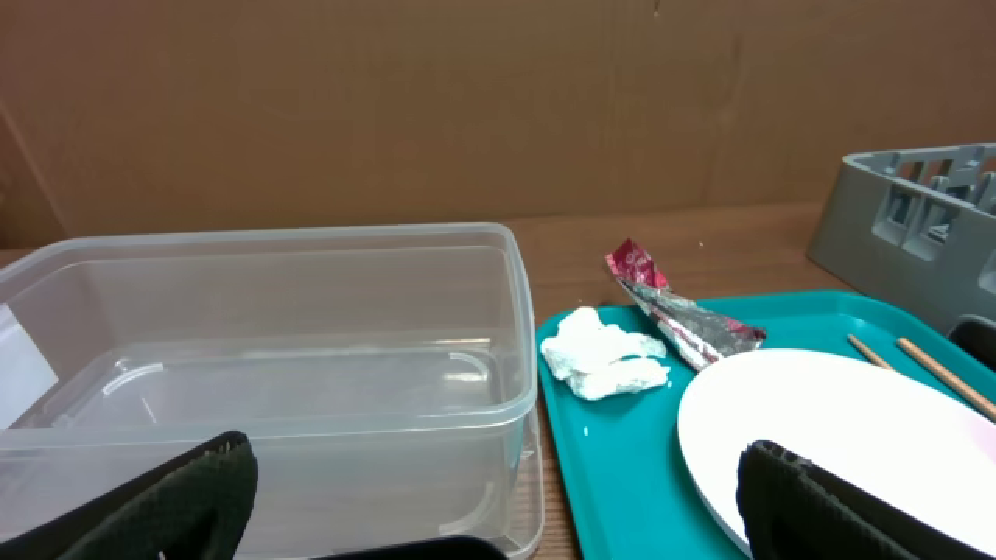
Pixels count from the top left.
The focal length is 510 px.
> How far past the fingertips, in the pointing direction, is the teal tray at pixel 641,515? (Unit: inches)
5 in
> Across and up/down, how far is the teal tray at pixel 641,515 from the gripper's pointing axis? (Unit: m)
0.08 m to the right, 0.16 m down
